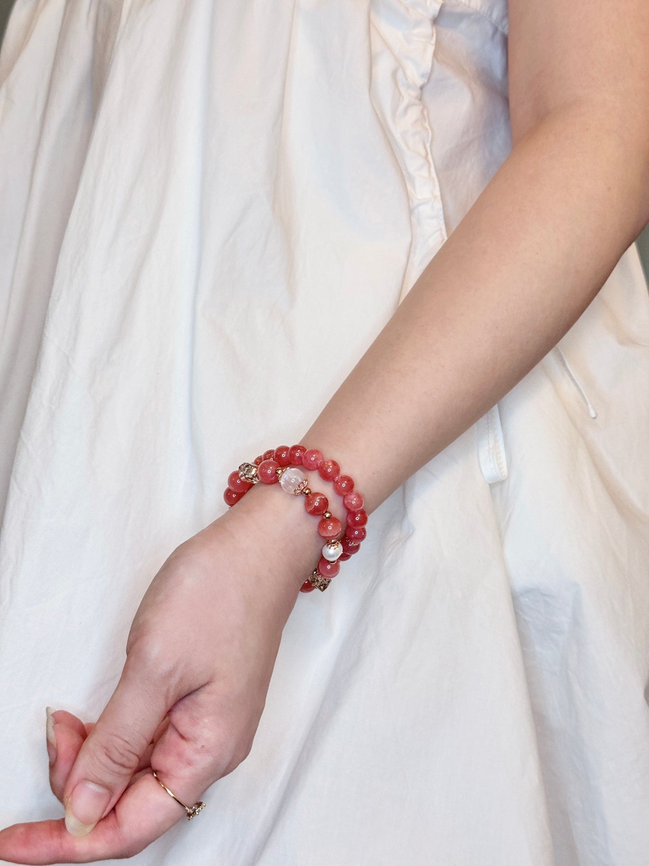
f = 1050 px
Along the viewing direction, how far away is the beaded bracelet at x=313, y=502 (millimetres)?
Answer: I'd say 397 millimetres.
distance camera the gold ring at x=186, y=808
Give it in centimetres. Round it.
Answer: 36 centimetres from the camera.
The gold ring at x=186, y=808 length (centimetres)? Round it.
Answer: It's 2 centimetres long.
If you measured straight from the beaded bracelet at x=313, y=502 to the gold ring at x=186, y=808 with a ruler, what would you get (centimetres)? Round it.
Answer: About 12 centimetres apart.
